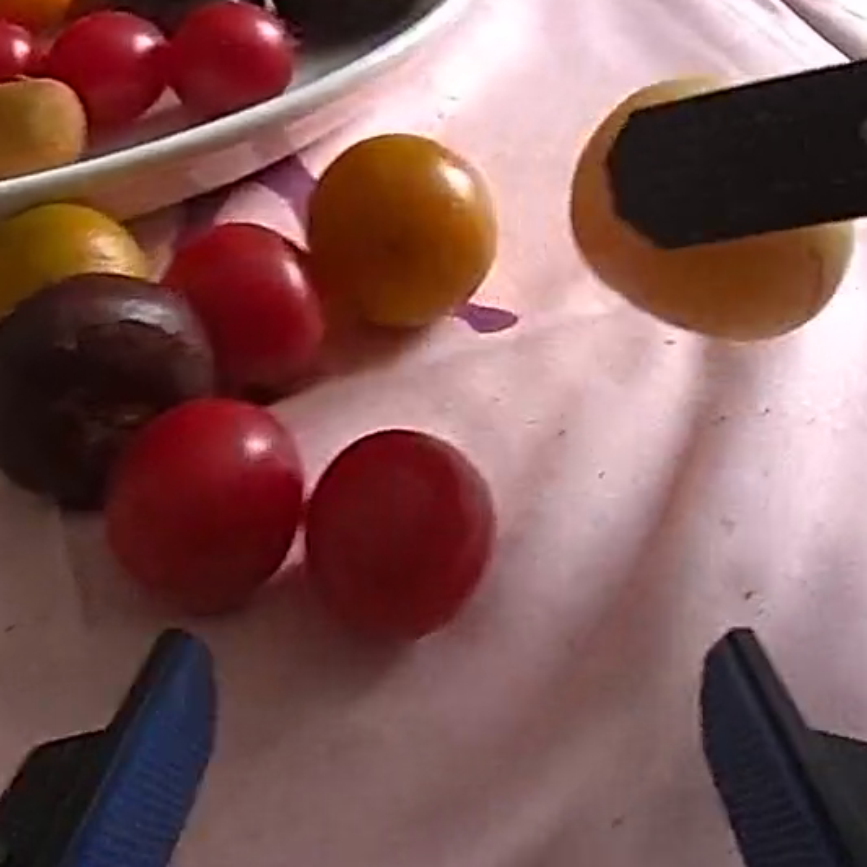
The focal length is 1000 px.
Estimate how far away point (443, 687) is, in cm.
14.6
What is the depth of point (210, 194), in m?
0.219
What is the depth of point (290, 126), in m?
0.198
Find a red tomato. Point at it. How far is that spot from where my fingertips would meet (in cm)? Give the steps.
Where the fingertips would meet: at (453, 664), depth: about 13.1 cm
Red tomato: at (210, 480), depth: about 14.3 cm
Forward = object depth - fingertip depth = 14.3 - 13.1 = 1.2 cm
Right of the fingertips: about -3.5 cm
Down from the fingertips: about -2.3 cm
Straight-line distance = sqrt(forward^2 + right^2 + down^2) = sqrt(1.2^2 + (-3.5)^2 + (-2.3)^2) = 4.4 cm
